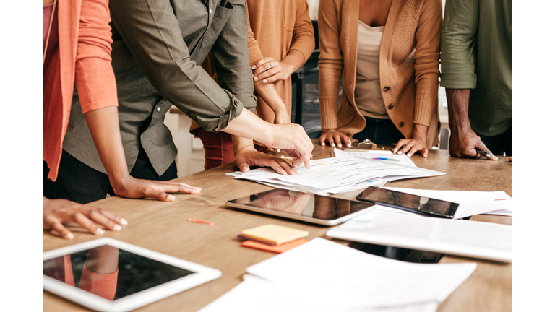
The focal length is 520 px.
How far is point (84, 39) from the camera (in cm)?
90.3
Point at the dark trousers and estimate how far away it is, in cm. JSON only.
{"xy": [94, 180], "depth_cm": 120.0}
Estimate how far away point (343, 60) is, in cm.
187.0
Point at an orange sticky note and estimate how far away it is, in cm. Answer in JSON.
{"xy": [274, 246], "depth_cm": 72.3}
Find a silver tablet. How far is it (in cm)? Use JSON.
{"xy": [302, 206], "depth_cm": 87.6}
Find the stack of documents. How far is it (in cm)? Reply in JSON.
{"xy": [338, 175], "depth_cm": 115.1}
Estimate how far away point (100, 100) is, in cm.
91.6
